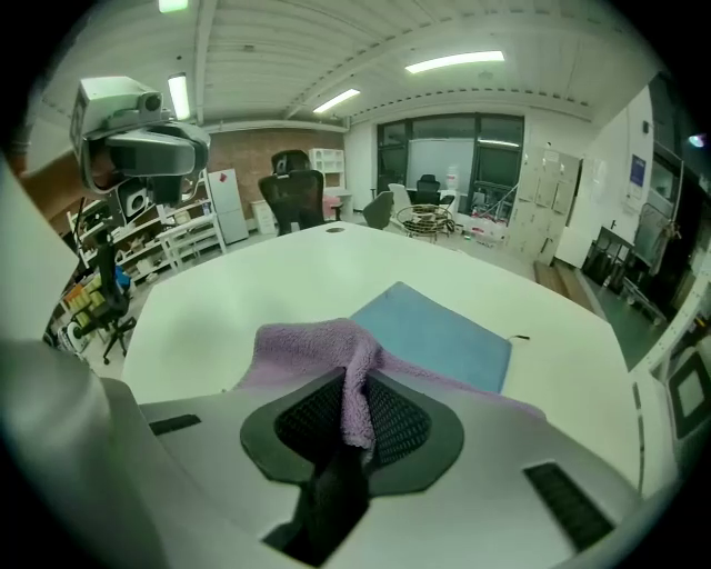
> From where this photo was taken, how far away is pixel 264,307? I need it in metres. Leave out the unit.
0.20
> closest to cam between pixel 417,182 and pixel 391,167?
pixel 417,182
> Say which is nearer to the lens: pixel 500,212 or pixel 288,136.
pixel 500,212
> Which of these two is further from the camera: pixel 227,246, pixel 399,216?
pixel 227,246
> Length of the straight line joining pixel 288,136 and pixel 399,216? I need it in metres. Leave out the unit.
3.95
> dist pixel 500,212 to pixel 227,246? I need it in metres. Leave out the unit.
5.52
